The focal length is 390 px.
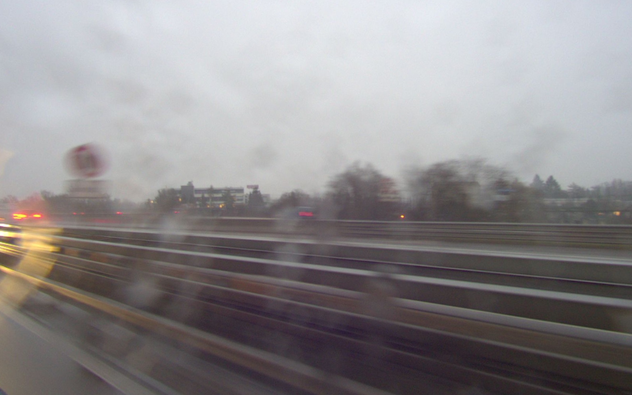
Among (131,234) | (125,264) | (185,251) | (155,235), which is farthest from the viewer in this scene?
(125,264)

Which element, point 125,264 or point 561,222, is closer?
point 125,264

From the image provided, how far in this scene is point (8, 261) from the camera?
10.4 m

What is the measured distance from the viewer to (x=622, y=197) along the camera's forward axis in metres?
15.8

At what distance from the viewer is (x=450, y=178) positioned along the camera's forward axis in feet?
109

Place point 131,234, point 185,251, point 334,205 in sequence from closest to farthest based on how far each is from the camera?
point 185,251
point 131,234
point 334,205

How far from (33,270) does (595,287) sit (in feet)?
34.7

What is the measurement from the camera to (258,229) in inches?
965

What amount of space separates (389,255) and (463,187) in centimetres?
3344

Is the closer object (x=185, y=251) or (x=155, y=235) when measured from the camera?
(x=185, y=251)

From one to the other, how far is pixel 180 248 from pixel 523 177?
97.4 ft

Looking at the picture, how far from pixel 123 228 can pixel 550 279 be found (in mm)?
8331

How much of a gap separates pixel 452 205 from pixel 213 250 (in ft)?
107

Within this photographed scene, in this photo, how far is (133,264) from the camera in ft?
31.8

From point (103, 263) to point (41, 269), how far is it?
1.63 meters

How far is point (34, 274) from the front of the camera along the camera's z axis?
8.62 m

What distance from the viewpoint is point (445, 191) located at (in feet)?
122

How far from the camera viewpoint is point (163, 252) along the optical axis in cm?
845

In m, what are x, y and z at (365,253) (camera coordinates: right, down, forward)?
(0.57, 0.63, 4.52)

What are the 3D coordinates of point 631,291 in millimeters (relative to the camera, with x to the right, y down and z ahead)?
(2667, 770, 3320)

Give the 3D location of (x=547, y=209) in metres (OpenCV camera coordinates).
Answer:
(31.59, 1.64, 53.65)

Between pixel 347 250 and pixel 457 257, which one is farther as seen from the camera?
pixel 347 250

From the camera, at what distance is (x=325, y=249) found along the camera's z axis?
16.1 ft
